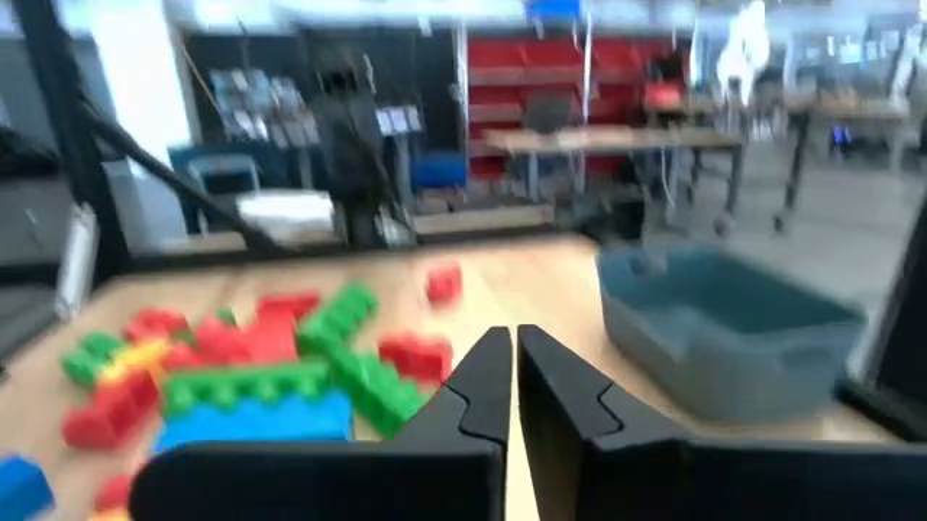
<question>Right or left: which way to slide the gripper toward the long green studded plastic brick at 217,385?</question>
<answer>left</answer>
<question>Right or left: which way to slide the gripper toward the blue block at 297,418?</question>
<answer>left</answer>
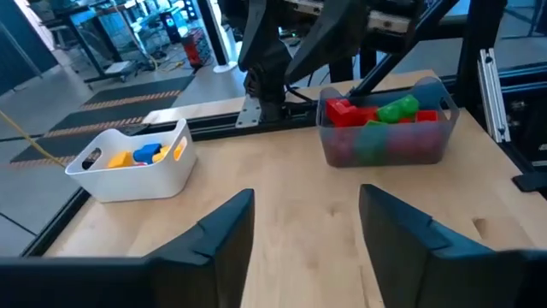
<question>Right or left: which way to slide the gripper toward the red block at 426,115?</question>
<answer>right</answer>
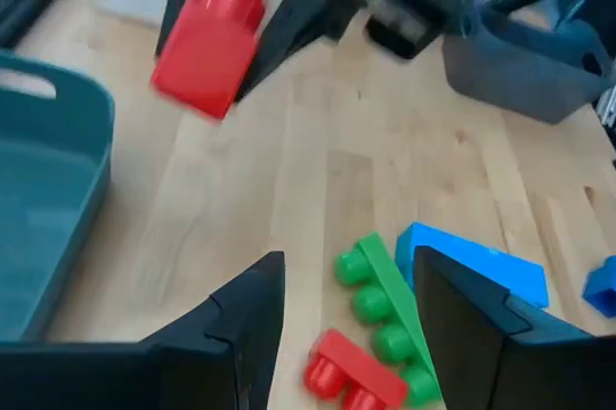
<question>Right or left: which way to slide the gripper toward the green block at 383,300?</question>
<answer>right</answer>
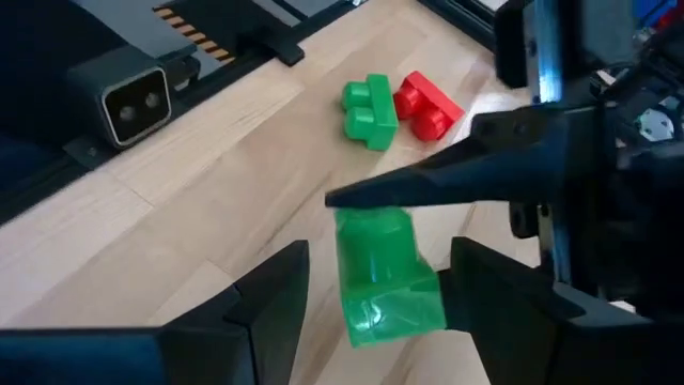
<question>Right or left: which way to slide the gripper toward the red block at 423,105?</question>
<answer>right</answer>
